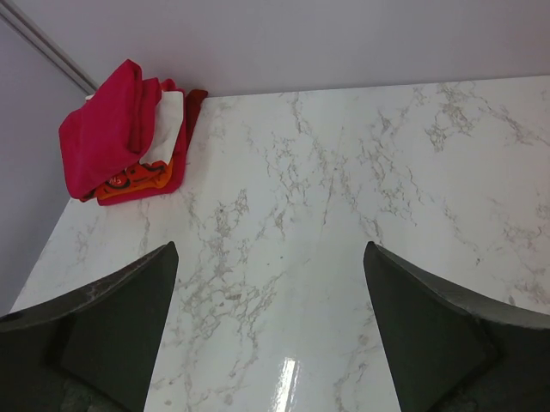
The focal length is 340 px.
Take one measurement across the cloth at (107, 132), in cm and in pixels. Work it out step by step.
Physical span ~ 23.7 cm
Edges: (64, 174), (159, 84)
Apparent span = sqrt((159 - 64)**2 + (174 - 84)**2) = 131 px
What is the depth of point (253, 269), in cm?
51.2
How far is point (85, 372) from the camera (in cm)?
7.9
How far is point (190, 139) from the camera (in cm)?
69.0
